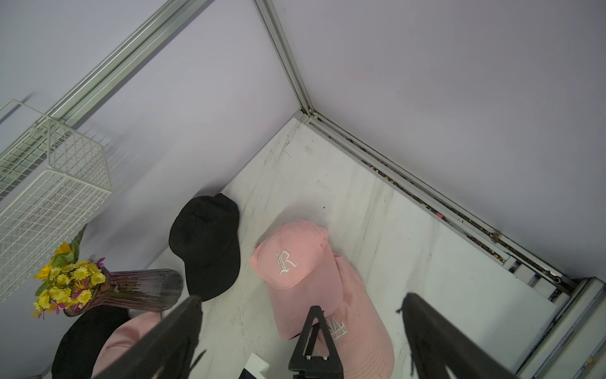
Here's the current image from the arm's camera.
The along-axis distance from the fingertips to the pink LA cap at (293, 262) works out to 26.2 centimetres.
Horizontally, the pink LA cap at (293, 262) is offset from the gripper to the left.
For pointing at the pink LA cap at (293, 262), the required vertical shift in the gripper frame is down.
